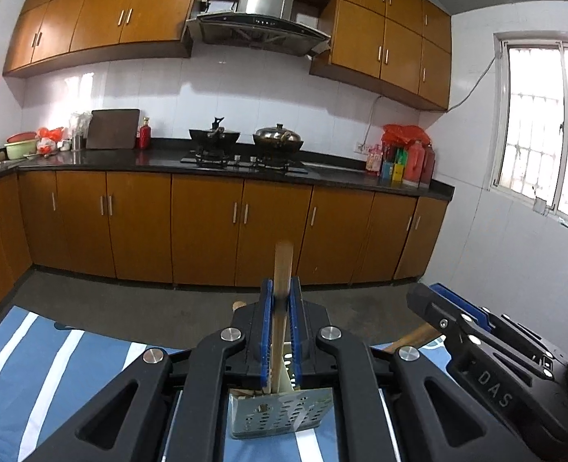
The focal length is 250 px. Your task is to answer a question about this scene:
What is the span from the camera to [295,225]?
1.428 metres

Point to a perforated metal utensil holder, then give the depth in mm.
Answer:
(277, 409), 222 mm

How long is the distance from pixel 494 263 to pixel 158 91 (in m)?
2.587

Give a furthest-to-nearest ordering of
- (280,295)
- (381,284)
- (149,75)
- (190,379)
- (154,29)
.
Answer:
(381,284)
(149,75)
(154,29)
(280,295)
(190,379)

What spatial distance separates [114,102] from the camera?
1.343 meters

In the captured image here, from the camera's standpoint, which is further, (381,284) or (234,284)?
(381,284)

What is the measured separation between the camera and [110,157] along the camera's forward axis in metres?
1.179

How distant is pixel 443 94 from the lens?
4.967 feet

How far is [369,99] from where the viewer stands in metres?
1.778

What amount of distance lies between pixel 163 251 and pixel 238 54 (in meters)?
1.407

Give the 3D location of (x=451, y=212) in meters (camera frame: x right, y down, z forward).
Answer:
(1.297, -0.129, 1.638)

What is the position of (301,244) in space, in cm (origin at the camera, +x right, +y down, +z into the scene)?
(10.5, 8.0, 149.0)

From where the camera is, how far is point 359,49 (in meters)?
1.267

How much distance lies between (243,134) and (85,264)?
139.4 cm

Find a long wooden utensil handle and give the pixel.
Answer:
(283,266)

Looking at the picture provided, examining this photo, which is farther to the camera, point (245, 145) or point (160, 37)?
point (245, 145)

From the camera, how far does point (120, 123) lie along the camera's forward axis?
1.372 meters

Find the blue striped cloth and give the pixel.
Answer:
[36,356]

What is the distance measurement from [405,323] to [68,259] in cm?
221.6

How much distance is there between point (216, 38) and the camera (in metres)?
1.261
